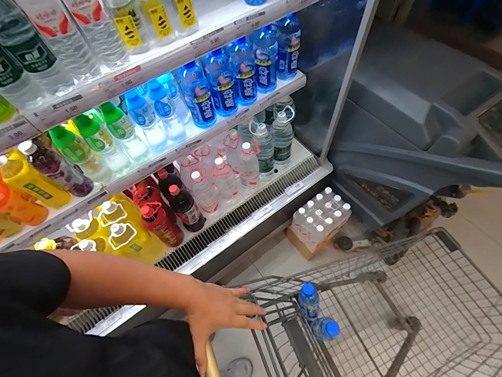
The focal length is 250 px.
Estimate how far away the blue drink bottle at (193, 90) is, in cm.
82.2
